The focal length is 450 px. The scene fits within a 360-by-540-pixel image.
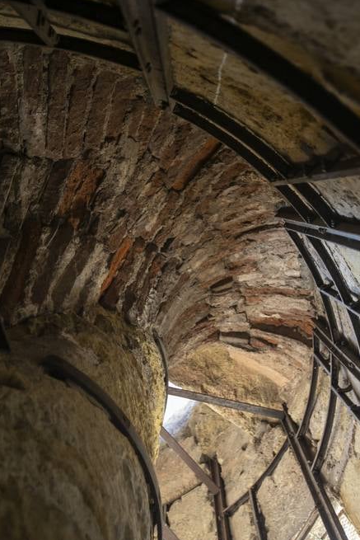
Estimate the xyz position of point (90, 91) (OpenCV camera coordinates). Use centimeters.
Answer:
(-40, -80, 195)

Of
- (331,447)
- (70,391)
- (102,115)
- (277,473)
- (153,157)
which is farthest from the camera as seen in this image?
(277,473)

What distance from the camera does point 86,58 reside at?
1659 millimetres

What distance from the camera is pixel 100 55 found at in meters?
1.54

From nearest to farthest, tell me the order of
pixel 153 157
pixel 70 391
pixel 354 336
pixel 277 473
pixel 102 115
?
pixel 70 391 → pixel 102 115 → pixel 153 157 → pixel 354 336 → pixel 277 473

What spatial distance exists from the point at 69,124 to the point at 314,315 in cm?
271

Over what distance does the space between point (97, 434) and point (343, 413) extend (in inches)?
109

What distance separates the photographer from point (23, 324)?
6.70ft

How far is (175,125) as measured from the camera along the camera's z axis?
7.80 feet

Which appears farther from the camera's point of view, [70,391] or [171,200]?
[171,200]

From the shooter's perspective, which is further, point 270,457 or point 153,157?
point 270,457

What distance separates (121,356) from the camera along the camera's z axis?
2.49 m

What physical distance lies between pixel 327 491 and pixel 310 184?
323 centimetres

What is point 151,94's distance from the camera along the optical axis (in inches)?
67.6

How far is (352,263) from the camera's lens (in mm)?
2061

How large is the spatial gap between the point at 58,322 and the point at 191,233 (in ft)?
4.30

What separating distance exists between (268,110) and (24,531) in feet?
4.68

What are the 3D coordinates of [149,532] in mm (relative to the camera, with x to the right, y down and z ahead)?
(-139, 1166, 2098)

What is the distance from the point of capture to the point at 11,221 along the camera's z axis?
6.44 ft

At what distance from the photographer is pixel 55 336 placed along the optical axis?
2066mm

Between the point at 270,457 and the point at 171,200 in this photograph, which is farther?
the point at 270,457

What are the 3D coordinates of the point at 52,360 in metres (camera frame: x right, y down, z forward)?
(-0.50, 0.35, 1.78)

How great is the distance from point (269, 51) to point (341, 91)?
0.19m
